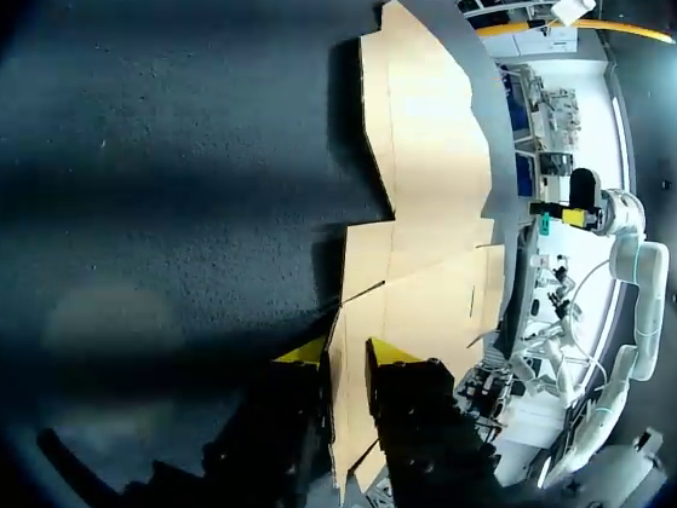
### Range to the spot at pixel (549, 340)? Tell me briefly.
104.8 centimetres, roughly.

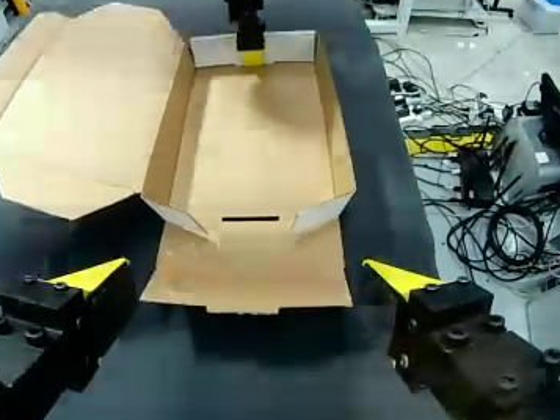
### Range to the spot at pixel (190, 179)? Tell me briefly.
28.6 centimetres, roughly.

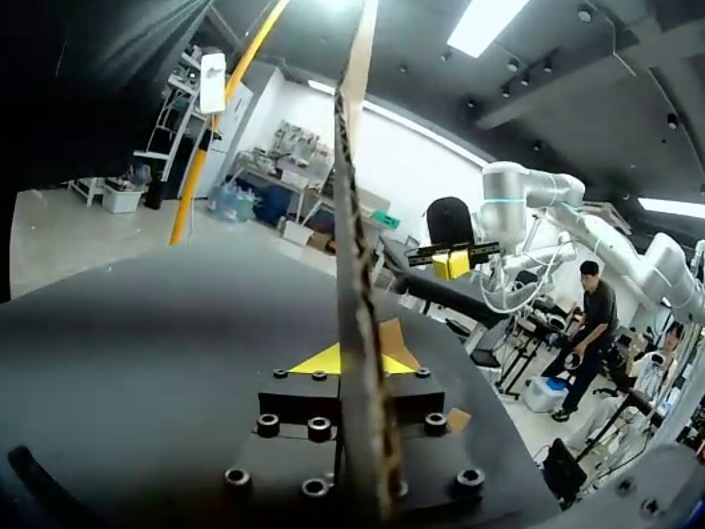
### Range to the spot at pixel (251, 108)? Tell me briefly.
393.0 centimetres, roughly.

